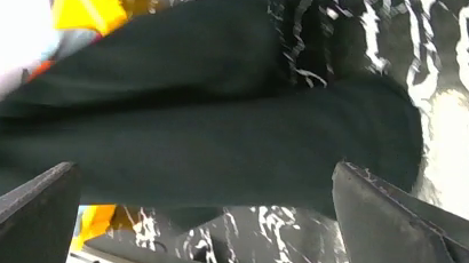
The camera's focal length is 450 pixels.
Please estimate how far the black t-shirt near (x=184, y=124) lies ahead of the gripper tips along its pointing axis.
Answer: 0.115 m
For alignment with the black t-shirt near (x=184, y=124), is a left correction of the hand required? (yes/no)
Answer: yes
